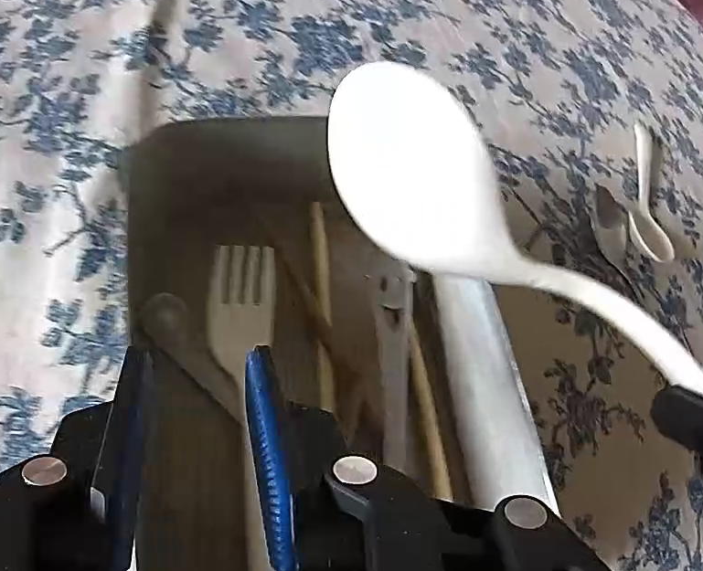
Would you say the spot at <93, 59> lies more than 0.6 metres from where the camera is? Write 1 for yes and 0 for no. 0
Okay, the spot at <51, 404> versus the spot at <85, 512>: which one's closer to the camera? spot at <85, 512>
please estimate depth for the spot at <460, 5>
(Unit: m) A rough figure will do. 0.42
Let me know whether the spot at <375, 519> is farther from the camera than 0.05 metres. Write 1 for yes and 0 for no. 1
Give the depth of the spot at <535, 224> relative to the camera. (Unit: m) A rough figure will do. 0.30
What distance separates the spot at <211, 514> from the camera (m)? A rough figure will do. 0.18
